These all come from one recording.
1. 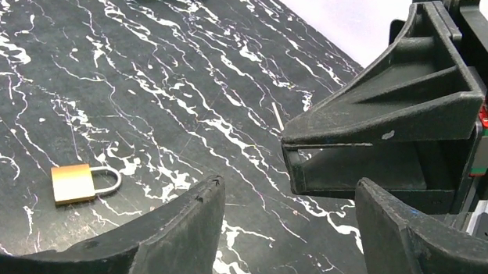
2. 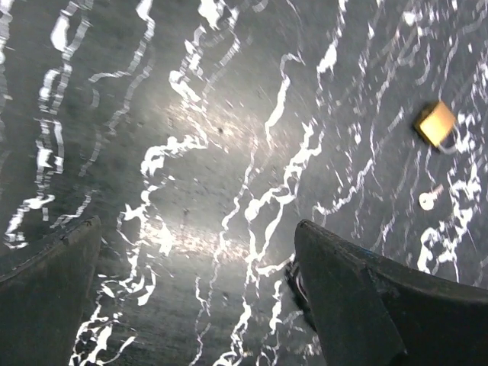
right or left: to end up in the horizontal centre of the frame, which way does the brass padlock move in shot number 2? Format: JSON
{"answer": "left"}
